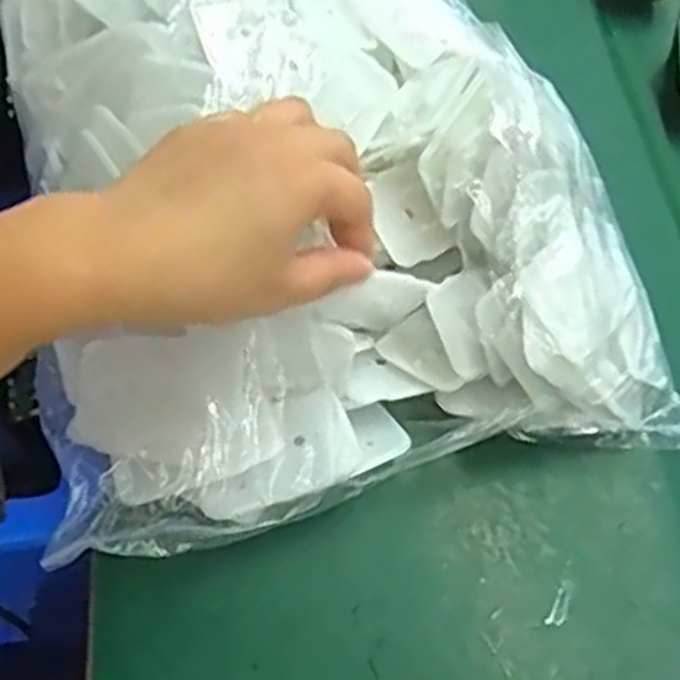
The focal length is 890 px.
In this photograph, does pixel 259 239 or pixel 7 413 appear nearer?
pixel 259 239

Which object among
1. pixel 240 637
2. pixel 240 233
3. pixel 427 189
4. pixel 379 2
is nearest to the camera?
pixel 240 233

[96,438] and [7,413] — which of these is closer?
[96,438]

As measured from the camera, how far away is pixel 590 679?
0.350m

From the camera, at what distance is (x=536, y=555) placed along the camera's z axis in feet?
1.240

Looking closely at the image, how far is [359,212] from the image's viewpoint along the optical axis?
0.340 meters

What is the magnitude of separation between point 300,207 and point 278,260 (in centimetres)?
2.0

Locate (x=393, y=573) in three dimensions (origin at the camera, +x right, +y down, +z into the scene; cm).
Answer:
(2.2, 9.7, 36.9)

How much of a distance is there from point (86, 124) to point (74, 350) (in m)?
0.103

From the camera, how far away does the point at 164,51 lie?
1.300ft

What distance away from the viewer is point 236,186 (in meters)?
0.299

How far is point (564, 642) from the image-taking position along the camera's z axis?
358 mm

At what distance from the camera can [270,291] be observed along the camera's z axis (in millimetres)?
316

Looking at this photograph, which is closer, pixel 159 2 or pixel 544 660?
pixel 544 660

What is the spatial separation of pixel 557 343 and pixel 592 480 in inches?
3.02

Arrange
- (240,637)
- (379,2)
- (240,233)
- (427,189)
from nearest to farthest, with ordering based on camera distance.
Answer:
(240,233) < (240,637) < (427,189) < (379,2)

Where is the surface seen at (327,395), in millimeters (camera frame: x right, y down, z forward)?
(-5, 24, 376)

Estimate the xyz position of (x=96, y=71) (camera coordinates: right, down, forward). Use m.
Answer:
(-0.111, -0.122, 0.408)

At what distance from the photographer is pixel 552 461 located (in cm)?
40.0

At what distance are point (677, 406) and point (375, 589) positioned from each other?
6.34 inches

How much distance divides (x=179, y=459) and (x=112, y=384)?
43 millimetres

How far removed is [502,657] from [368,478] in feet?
0.292

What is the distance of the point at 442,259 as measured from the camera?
0.413 meters
